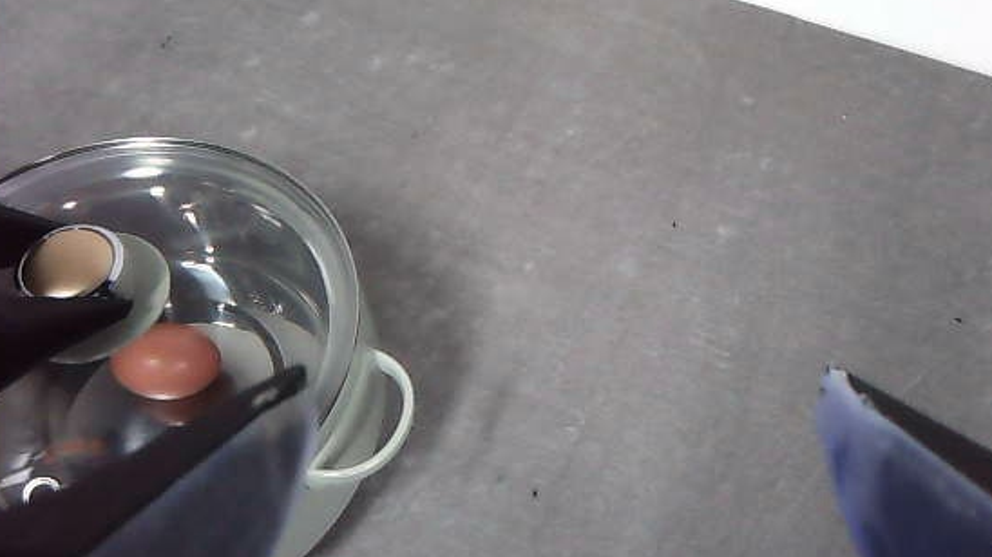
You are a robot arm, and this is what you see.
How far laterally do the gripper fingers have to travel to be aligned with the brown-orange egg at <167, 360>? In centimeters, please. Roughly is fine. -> left: 22 cm
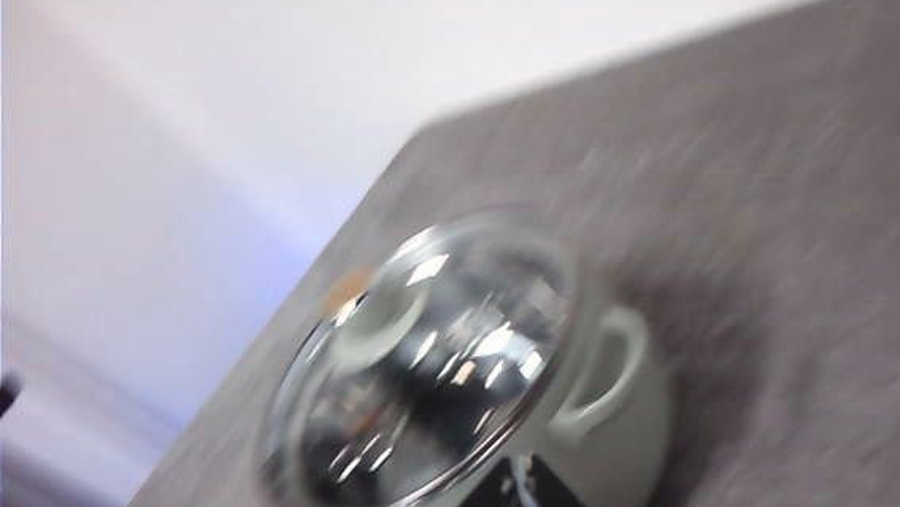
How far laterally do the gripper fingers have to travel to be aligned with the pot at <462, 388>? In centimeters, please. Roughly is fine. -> left: 4 cm
